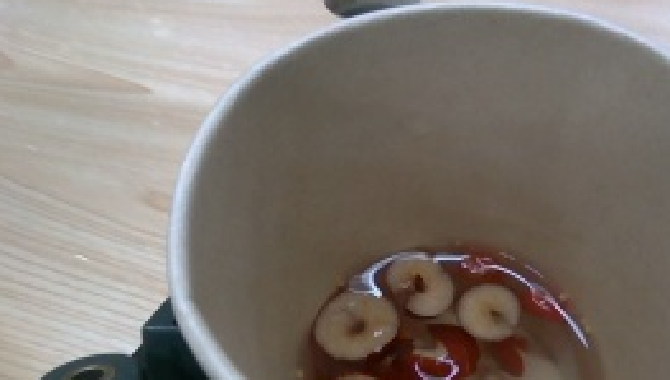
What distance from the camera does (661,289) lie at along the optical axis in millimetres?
87

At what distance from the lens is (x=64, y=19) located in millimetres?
295

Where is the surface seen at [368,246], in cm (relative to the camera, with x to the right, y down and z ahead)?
(0.9, 1.4, 14.1)

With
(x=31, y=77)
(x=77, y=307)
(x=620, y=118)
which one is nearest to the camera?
(x=620, y=118)

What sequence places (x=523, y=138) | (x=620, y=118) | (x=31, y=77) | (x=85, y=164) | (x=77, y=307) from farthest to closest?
(x=31, y=77) > (x=85, y=164) > (x=77, y=307) > (x=523, y=138) > (x=620, y=118)

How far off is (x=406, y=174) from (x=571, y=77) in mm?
44

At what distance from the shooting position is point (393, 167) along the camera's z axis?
0.12 metres

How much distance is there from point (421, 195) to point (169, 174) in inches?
4.29

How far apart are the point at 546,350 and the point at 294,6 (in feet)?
0.72

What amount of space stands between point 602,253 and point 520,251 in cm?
3.0

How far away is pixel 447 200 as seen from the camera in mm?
136

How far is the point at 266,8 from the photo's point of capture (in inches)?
11.37

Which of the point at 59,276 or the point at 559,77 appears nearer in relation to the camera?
the point at 559,77

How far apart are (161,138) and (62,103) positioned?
0.172 ft

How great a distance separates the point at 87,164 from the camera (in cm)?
21.6

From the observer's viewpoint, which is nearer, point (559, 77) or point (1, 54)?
point (559, 77)

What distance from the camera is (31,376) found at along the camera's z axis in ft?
0.51

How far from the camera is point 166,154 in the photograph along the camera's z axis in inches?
8.52

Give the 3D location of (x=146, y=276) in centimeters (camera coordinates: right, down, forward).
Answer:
(-5.7, 2.7, 17.6)

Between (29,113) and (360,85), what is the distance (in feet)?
0.62

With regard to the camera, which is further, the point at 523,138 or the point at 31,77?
the point at 31,77

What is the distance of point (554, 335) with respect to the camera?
4.98 inches

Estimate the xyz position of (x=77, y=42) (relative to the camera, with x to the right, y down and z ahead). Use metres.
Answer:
(-0.118, -0.068, 0.279)
